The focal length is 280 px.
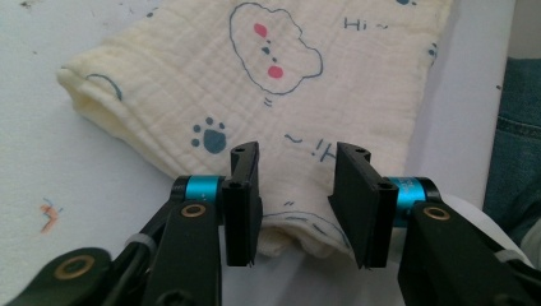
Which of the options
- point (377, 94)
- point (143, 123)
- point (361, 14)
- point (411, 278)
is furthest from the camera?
point (361, 14)

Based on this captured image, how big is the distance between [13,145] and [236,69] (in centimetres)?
10.1

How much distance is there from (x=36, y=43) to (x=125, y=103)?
99mm

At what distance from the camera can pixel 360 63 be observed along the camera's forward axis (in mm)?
155

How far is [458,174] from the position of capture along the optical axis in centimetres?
12.8

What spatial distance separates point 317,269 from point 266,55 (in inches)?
4.12

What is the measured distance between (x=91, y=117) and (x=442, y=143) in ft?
0.542

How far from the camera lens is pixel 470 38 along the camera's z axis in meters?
0.178

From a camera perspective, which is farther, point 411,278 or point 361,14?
point 361,14

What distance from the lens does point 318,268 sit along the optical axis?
0.103 m

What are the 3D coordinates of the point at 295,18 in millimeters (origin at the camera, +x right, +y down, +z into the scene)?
(15, -81, 166)

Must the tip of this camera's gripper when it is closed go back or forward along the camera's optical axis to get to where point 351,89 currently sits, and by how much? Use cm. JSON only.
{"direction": "forward", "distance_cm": 2.7}

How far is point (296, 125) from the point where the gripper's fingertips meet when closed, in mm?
20

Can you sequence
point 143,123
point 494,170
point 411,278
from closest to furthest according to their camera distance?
point 411,278 → point 143,123 → point 494,170

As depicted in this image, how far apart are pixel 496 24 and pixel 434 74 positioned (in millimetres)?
80

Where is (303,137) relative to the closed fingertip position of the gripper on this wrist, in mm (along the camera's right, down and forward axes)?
(4, -14, 1)

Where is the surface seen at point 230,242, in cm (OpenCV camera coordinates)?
(-1.1, 2.4, 7.4)

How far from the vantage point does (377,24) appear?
17.1 centimetres

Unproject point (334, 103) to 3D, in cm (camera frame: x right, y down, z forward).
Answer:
(3.1, -2.3, 13.2)

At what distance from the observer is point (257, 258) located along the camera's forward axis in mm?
103

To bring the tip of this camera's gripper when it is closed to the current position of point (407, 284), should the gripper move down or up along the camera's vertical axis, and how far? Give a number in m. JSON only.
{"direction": "down", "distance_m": 0.027}

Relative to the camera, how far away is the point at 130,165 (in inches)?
4.60

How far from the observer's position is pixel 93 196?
109 mm

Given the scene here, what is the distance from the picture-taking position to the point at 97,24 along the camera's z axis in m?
0.157

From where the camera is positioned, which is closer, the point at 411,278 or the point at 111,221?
the point at 411,278

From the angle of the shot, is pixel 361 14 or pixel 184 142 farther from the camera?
pixel 361 14

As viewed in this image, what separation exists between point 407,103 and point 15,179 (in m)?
0.178
